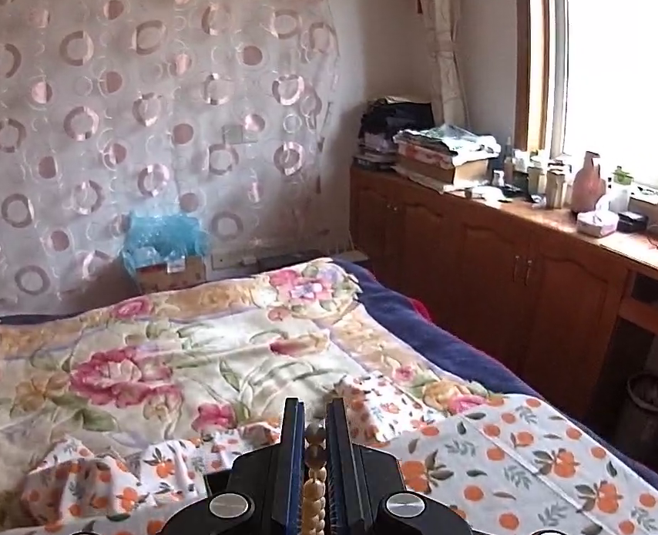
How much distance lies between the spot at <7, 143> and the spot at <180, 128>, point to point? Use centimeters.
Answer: 77cm
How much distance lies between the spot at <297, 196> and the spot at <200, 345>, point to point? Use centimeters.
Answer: 122cm
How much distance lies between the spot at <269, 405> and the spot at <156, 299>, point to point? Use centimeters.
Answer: 62cm
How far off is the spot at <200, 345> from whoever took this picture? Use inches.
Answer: 48in
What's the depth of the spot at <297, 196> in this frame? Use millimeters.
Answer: 2285mm
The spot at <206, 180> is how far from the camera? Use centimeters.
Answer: 208cm
